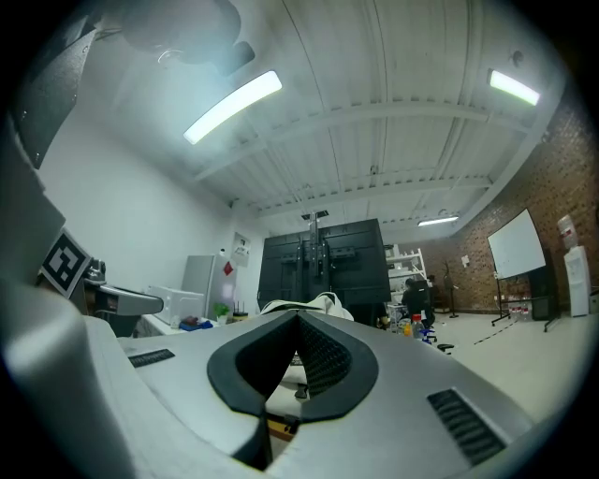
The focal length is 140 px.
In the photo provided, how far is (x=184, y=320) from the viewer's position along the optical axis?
31.92 inches

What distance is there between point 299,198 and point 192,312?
8.426 ft

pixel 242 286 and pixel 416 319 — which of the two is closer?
pixel 416 319

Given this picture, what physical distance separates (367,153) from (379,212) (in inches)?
74.71

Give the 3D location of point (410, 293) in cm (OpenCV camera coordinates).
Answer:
(212.0, 103.2, 216.5)

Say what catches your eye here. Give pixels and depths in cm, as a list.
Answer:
- backpack [317,300]: 47.0 cm

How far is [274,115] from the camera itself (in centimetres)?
139.0

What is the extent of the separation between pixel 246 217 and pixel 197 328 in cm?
245.4

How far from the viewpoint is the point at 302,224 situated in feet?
12.74

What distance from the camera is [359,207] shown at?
10.326 ft

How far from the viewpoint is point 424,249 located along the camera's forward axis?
346.1 cm

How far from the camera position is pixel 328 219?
366.3 centimetres

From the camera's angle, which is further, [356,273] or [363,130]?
[363,130]

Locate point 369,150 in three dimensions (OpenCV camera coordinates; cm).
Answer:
(107.4, -134.2, 180.4)

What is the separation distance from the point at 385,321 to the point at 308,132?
257.6cm

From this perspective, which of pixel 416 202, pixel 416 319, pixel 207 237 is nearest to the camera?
pixel 416 319

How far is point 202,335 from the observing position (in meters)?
0.06

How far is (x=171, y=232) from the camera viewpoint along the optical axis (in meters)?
1.60
